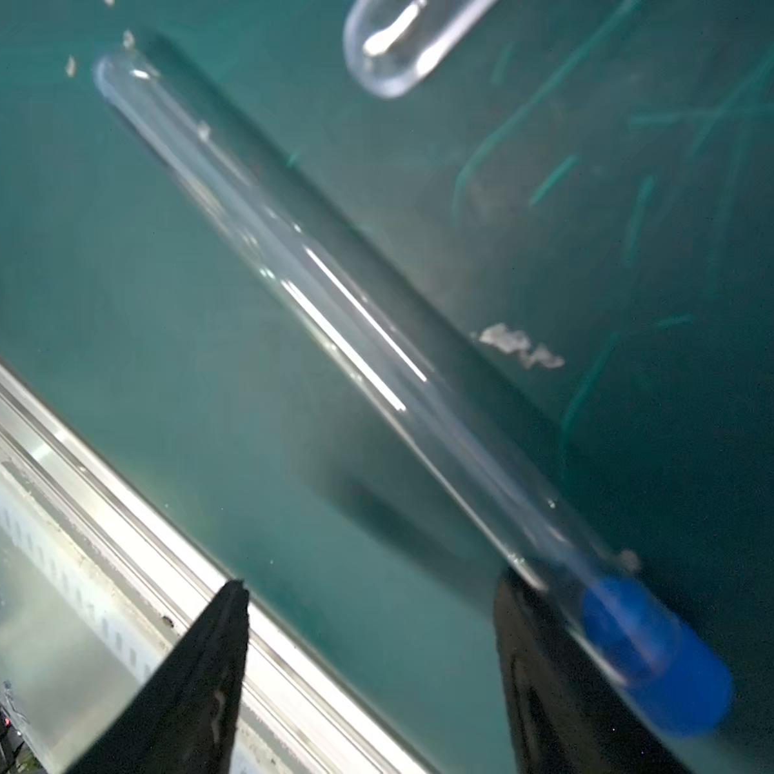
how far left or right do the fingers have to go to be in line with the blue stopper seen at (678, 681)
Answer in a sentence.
For the fingers to line up with the blue stopper seen at (678, 681), the hand should shift 6 cm right.
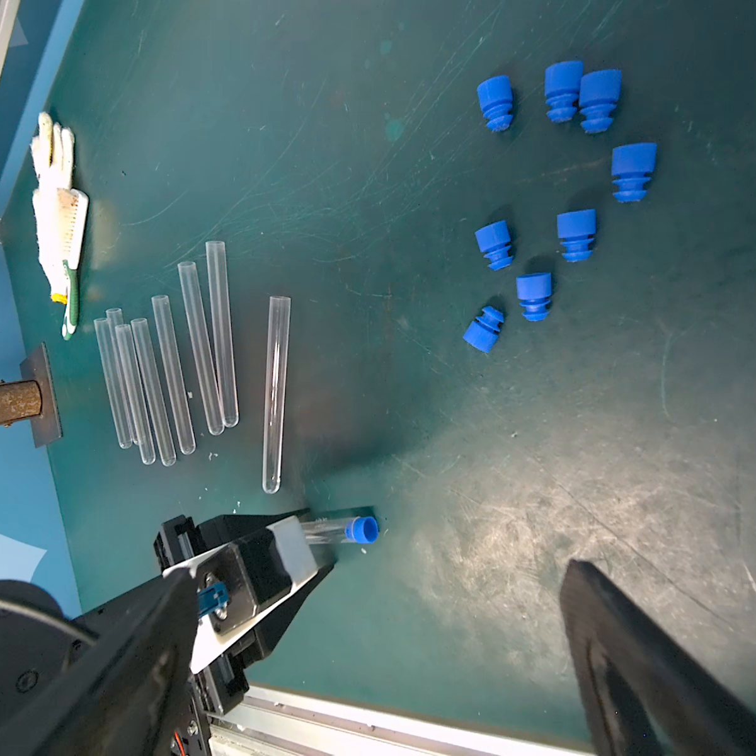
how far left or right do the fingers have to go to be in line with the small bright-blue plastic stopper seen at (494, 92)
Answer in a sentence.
For the fingers to line up with the small bright-blue plastic stopper seen at (494, 92), the hand should shift 6 cm right.
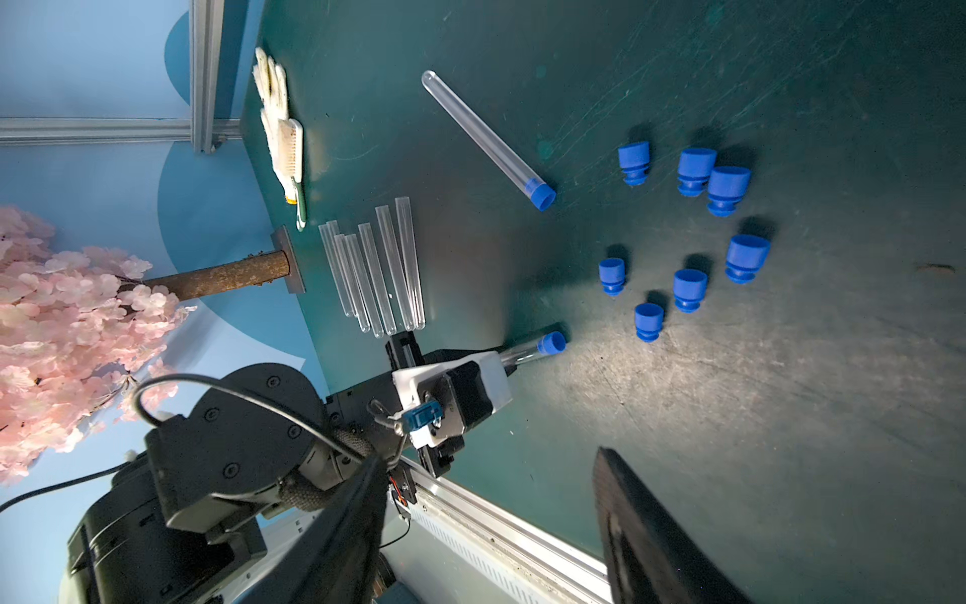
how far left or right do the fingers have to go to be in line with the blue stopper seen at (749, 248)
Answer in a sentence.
For the fingers to line up with the blue stopper seen at (749, 248), the hand should shift 12 cm right.
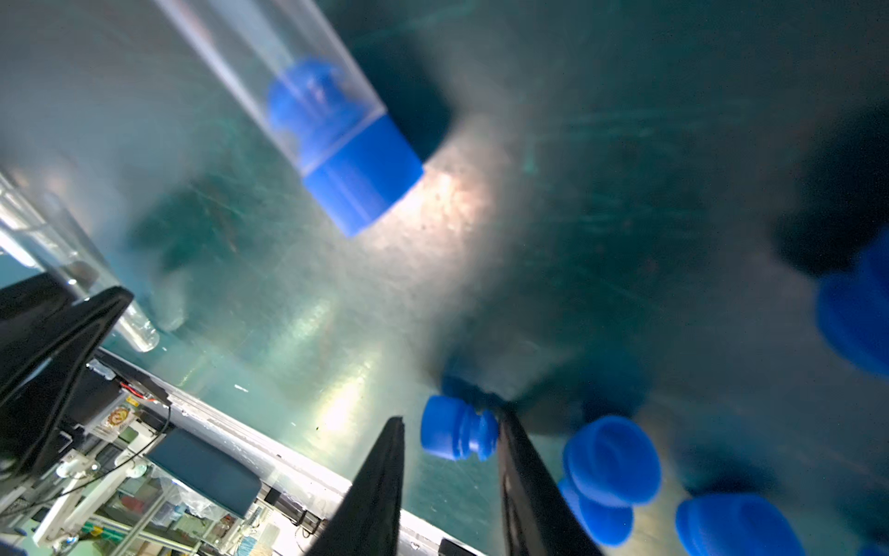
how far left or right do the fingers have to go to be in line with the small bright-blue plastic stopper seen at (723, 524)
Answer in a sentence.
For the fingers to line up with the small bright-blue plastic stopper seen at (723, 524), the hand should shift 6 cm right.
